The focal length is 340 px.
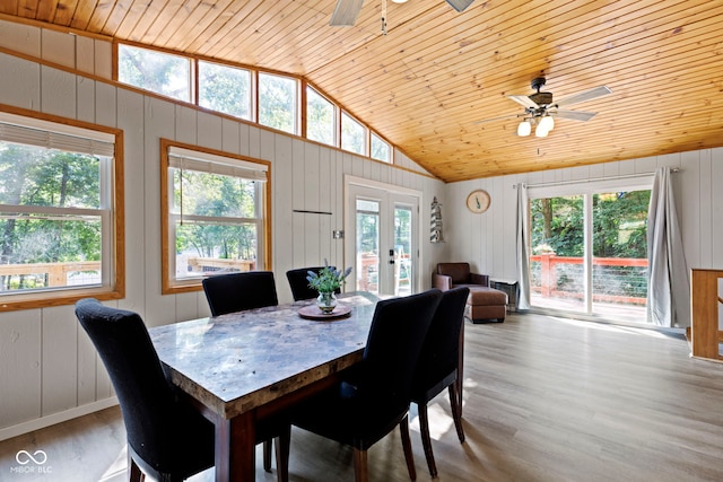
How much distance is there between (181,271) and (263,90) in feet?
6.66

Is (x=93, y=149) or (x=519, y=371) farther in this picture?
(x=519, y=371)

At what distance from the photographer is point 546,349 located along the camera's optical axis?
12.4 ft

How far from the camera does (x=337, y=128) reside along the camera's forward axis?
4.36 metres

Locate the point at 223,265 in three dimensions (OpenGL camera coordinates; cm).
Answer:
(-133, -24, -327)

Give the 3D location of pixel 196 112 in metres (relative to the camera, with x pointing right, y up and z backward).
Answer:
(-1.47, 1.14, -3.01)

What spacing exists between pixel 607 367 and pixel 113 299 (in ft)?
14.2

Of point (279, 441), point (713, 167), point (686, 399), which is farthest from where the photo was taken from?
point (713, 167)

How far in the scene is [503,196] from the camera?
18.9 ft

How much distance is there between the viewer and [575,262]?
5176mm

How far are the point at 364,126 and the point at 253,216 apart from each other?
7.16 feet

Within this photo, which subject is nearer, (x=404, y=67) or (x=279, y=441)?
(x=279, y=441)

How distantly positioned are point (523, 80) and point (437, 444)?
3260 mm

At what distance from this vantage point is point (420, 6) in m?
2.58

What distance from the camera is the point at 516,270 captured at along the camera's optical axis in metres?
5.59

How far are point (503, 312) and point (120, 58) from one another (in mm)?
5129

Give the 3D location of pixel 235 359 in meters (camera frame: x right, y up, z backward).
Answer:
(-0.49, -0.46, -1.32)

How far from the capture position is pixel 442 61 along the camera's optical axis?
3223 millimetres

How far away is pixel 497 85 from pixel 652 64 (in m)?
1.25

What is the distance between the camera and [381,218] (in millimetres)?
4973

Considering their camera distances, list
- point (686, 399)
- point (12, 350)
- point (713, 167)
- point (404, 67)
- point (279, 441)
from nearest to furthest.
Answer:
point (279, 441), point (12, 350), point (686, 399), point (404, 67), point (713, 167)

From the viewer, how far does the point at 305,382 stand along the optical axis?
1.21 metres

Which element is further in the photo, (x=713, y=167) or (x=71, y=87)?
(x=713, y=167)
